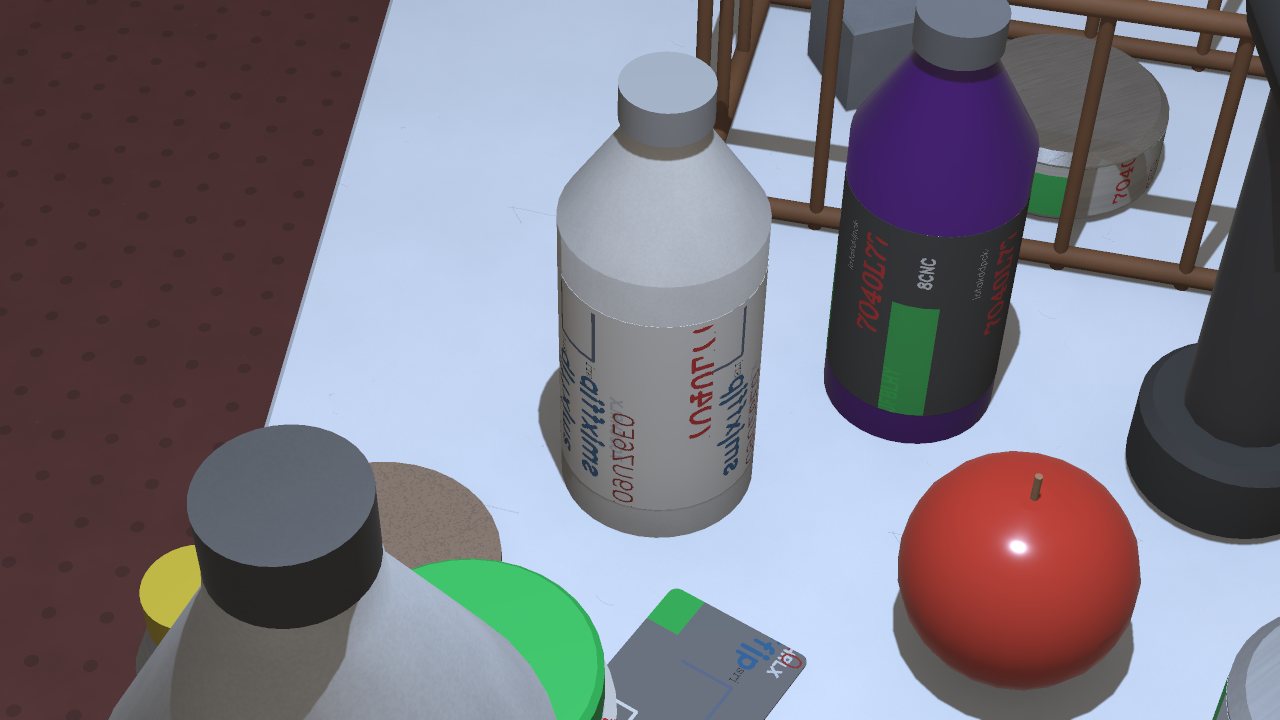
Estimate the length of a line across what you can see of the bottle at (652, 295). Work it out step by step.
Actual size ≈ 6.6 cm
Opposite edges: (558, 295), (765, 295)
Apparent size = 765 - 558 = 207 px
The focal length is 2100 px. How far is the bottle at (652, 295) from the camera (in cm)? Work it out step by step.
Depth = focal length * actual size / apparent size = 2100 * 6.6 / 207 = 67.0 cm
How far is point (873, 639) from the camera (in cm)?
70.3
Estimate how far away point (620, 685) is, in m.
0.688
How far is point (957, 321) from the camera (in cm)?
72.1
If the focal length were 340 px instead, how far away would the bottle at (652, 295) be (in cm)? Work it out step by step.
Depth = focal length * actual size / apparent size = 340 * 6.6 / 207 = 10.8 cm
